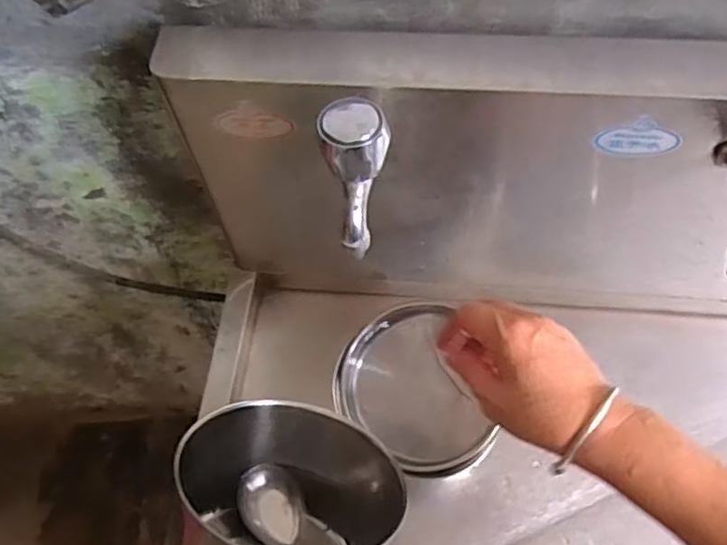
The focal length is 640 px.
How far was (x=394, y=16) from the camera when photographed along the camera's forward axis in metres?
0.46

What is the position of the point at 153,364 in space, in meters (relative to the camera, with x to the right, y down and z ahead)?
(-0.362, 0.159, 1.119)

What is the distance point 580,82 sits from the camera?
1.403ft

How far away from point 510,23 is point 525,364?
0.25 meters

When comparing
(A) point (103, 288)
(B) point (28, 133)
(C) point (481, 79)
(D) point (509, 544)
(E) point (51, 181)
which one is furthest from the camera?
(A) point (103, 288)

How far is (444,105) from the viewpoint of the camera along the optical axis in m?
0.44

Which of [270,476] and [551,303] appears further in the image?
[551,303]

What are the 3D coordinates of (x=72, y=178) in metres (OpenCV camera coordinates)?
(-0.295, -0.095, 0.661)

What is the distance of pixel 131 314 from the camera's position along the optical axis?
0.94 meters

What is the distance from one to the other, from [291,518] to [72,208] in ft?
1.41

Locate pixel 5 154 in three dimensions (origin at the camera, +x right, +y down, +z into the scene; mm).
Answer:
(-348, -115, 639)

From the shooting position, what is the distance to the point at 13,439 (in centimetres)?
137.8

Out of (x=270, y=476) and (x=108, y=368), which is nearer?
(x=270, y=476)

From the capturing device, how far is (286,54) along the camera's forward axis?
459 mm

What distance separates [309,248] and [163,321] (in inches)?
15.96

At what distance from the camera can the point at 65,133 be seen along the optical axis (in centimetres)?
60.0

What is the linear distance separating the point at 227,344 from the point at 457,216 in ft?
0.82

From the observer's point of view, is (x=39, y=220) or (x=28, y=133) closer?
(x=28, y=133)

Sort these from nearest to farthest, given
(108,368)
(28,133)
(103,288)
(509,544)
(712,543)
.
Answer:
(712,543) < (509,544) < (28,133) < (103,288) < (108,368)

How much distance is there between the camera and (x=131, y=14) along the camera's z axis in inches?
18.96

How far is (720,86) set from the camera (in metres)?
0.41

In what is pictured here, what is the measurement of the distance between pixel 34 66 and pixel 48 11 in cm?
6.5

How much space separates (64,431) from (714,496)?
4.514 feet
